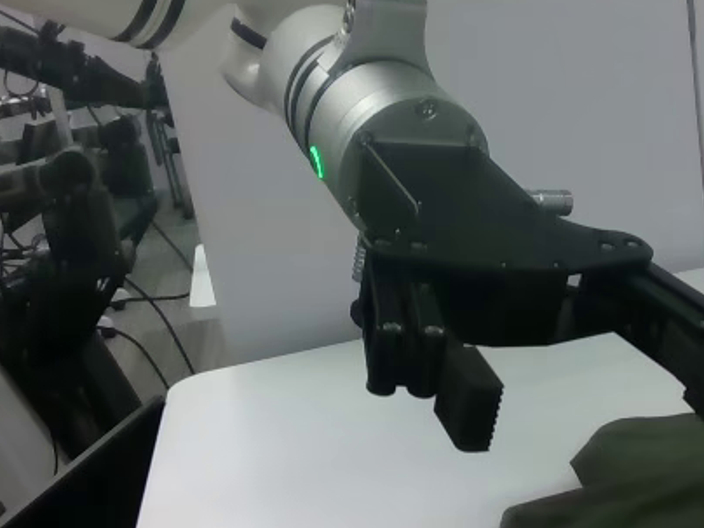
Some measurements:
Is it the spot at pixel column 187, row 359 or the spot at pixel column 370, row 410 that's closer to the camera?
the spot at pixel column 370, row 410
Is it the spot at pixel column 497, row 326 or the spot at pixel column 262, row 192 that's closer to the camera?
the spot at pixel column 497, row 326
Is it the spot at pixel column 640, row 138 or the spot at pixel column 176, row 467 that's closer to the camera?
the spot at pixel column 176, row 467
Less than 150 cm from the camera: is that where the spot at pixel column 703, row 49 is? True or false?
true
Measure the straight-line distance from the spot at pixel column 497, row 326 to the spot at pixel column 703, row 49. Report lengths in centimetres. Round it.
approximately 59 cm
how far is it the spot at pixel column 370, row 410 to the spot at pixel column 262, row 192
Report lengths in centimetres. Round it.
approximately 23 cm
